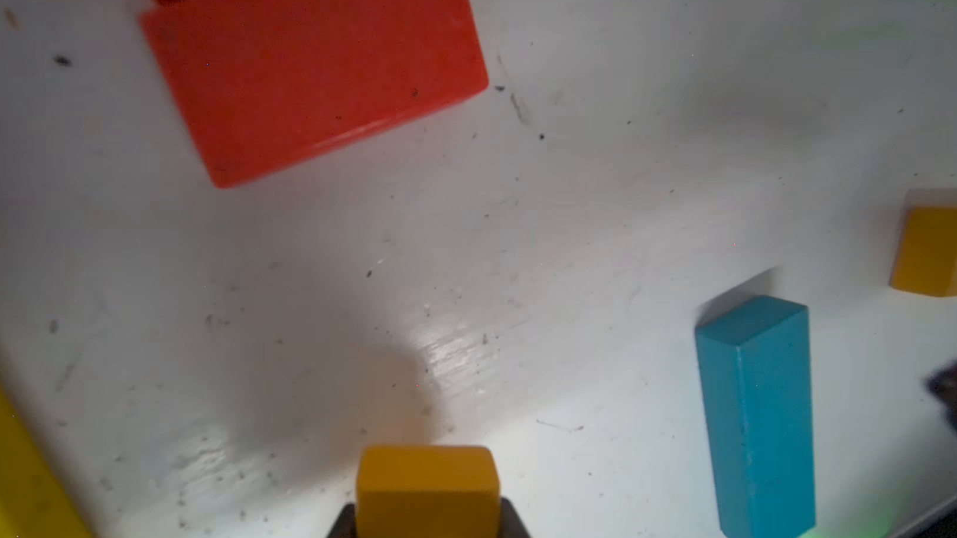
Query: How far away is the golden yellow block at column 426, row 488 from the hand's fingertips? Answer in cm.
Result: 2.3 cm
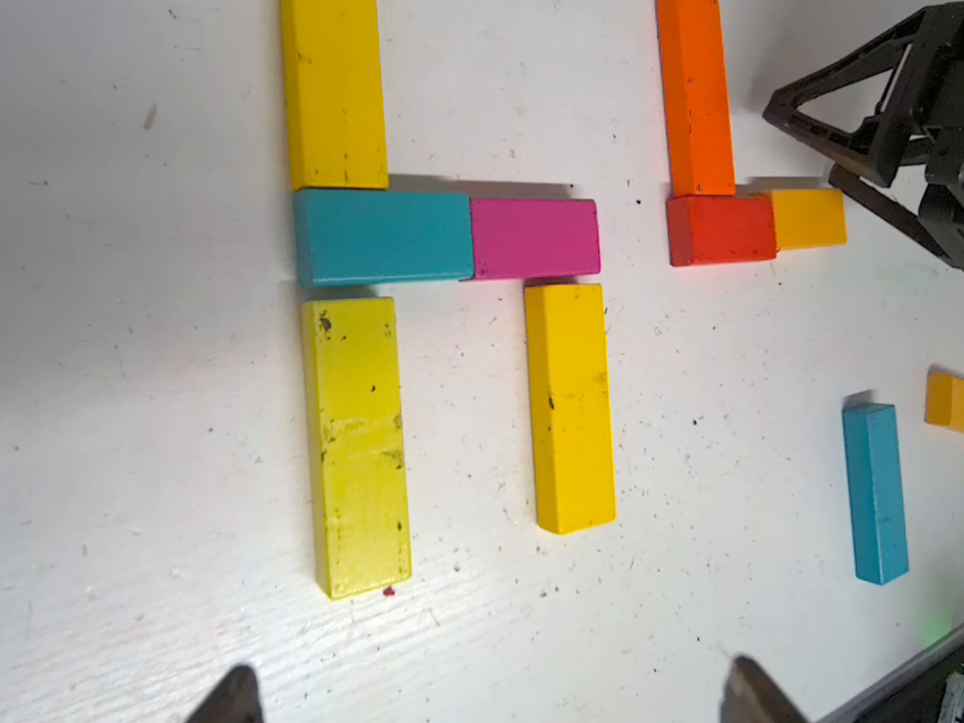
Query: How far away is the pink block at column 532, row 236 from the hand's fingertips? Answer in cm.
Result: 17.7 cm
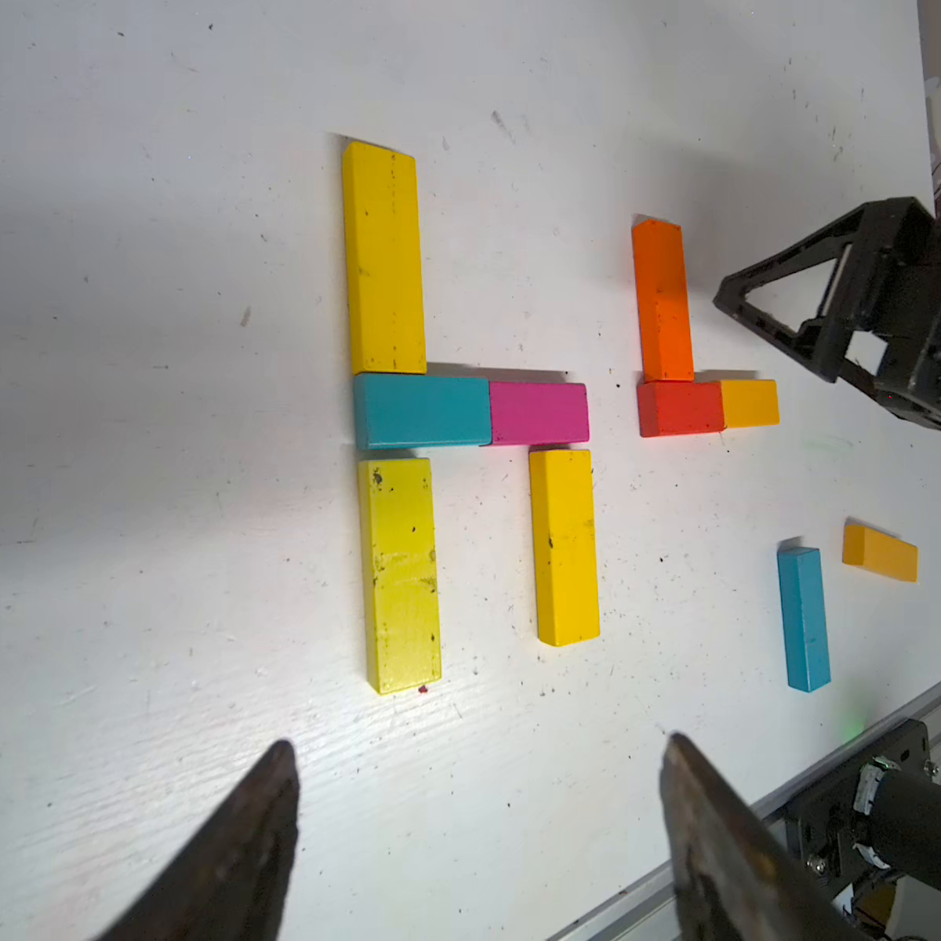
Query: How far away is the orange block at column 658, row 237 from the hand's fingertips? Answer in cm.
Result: 29.3 cm
